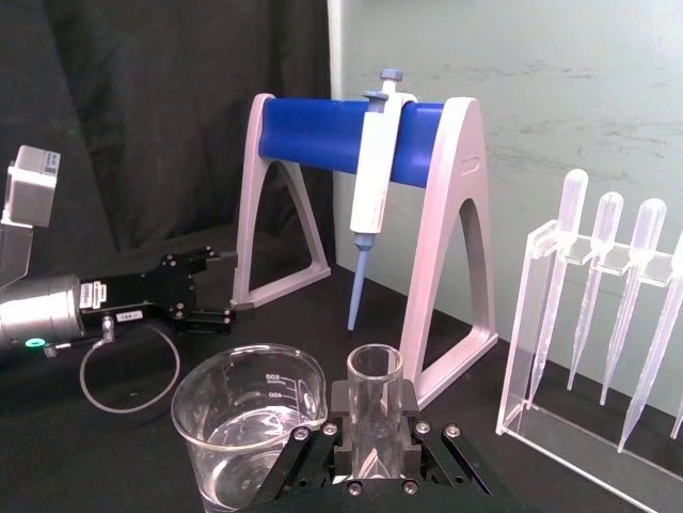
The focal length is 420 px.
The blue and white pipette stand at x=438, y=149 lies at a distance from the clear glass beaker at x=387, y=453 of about 26.9 cm.
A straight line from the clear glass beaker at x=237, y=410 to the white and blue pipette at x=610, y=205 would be 29.3 cm long.
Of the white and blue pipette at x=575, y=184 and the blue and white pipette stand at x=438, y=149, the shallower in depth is the white and blue pipette.
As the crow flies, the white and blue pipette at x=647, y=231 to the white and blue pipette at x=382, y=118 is 20.5 cm.
